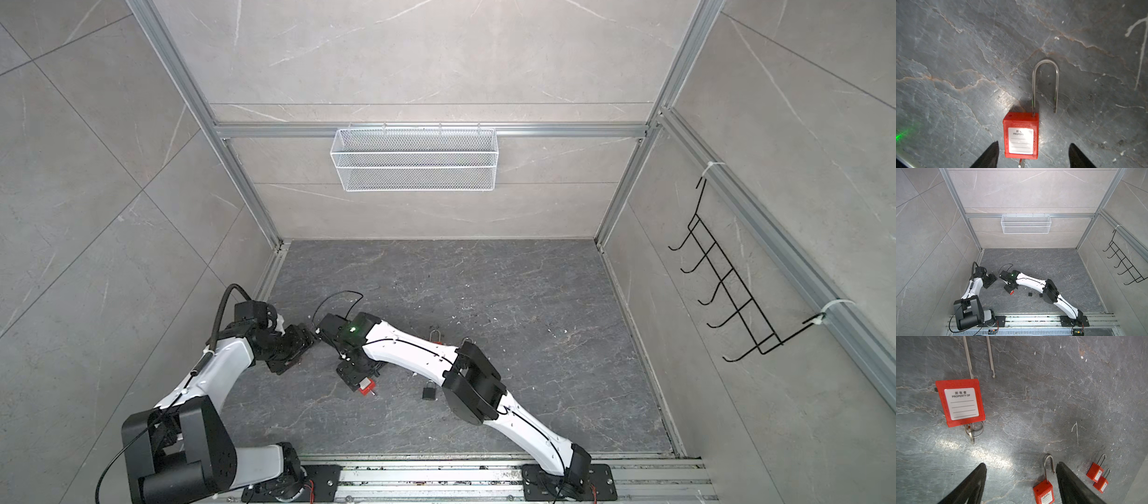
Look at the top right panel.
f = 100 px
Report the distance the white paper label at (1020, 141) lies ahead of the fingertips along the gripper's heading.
around 1.5 centimeters
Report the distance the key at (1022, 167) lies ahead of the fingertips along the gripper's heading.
around 2.0 centimeters
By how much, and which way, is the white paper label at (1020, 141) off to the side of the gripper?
1.3 centimeters left
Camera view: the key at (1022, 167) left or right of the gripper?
left
